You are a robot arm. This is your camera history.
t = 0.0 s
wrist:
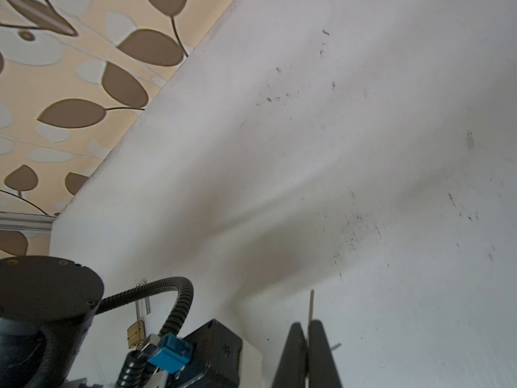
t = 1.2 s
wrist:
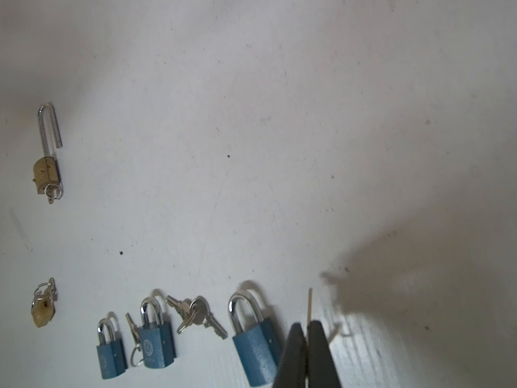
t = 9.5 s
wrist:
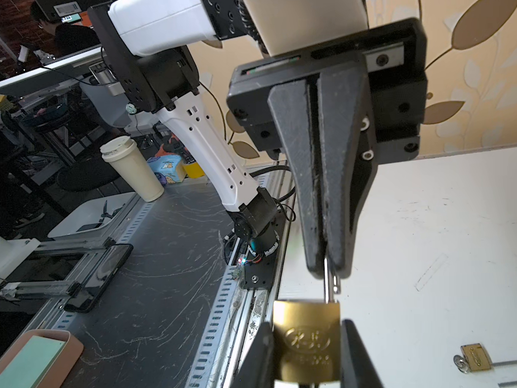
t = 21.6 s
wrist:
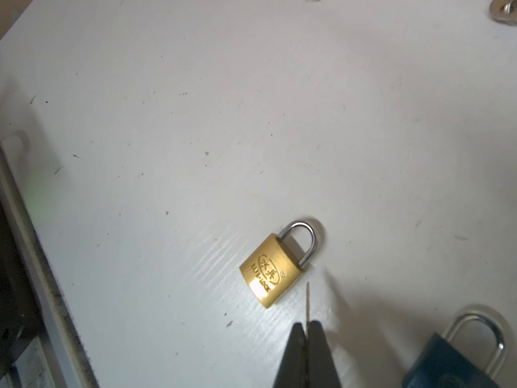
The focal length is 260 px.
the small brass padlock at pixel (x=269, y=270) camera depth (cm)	12.8
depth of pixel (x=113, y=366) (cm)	17.2
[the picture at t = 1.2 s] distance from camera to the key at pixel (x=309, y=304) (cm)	11.8
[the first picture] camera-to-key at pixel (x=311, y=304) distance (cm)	23.7
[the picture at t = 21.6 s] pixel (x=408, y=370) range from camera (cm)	9.8
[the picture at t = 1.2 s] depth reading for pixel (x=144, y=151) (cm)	20.2
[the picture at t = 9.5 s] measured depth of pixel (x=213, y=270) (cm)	60.4
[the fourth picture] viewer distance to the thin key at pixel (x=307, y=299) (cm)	12.5
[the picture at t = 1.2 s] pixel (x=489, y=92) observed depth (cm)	7.0
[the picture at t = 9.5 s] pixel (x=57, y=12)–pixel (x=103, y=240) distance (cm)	54.4
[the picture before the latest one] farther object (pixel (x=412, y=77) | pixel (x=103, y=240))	pixel (x=103, y=240)
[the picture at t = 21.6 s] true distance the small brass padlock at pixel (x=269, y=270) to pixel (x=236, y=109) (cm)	10.3
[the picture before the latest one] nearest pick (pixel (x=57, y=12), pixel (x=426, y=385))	pixel (x=426, y=385)
